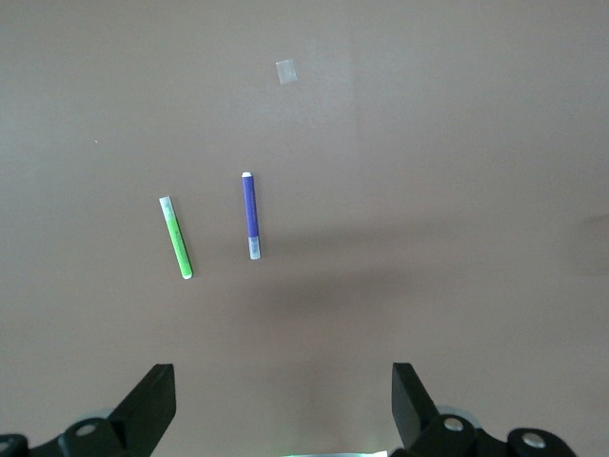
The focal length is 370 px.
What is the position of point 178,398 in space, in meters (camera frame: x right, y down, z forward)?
(-0.226, 0.291, 0.642)

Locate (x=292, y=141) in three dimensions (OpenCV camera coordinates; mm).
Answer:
(-22, -132, 534)

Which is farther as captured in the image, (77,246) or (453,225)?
(77,246)

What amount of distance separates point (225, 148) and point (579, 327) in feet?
2.01

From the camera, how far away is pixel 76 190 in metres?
0.57

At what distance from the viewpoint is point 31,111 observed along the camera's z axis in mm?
544

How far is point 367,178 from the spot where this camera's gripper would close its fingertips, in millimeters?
413

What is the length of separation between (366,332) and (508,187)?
307mm

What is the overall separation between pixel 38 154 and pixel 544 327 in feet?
2.72

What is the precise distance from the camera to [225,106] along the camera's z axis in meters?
0.53

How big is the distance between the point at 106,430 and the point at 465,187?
0.53 m

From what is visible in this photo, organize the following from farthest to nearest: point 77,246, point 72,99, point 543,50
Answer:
point 77,246, point 72,99, point 543,50

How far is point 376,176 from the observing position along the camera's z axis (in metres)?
0.54

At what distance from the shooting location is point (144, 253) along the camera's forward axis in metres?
0.59

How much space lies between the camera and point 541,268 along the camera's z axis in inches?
21.81

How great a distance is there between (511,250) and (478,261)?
0.05 meters

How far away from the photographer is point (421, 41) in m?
0.49

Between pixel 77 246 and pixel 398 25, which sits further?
pixel 77 246

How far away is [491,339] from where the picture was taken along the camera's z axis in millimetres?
585

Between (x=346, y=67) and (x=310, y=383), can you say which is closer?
(x=346, y=67)

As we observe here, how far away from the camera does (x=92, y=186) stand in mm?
565

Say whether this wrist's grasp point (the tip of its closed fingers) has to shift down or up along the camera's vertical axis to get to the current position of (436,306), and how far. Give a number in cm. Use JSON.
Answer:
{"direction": "down", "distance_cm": 5.3}

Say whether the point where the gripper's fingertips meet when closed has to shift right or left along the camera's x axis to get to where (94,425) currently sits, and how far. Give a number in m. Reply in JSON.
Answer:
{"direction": "left", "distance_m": 0.051}

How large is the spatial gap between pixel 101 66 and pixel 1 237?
12.76 inches

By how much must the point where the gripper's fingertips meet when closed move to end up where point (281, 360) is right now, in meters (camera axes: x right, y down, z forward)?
(-0.034, 0.151, 0.451)

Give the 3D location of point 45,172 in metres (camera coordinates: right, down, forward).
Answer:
(-0.405, -0.092, 0.564)

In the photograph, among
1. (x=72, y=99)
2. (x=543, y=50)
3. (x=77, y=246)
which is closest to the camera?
(x=543, y=50)
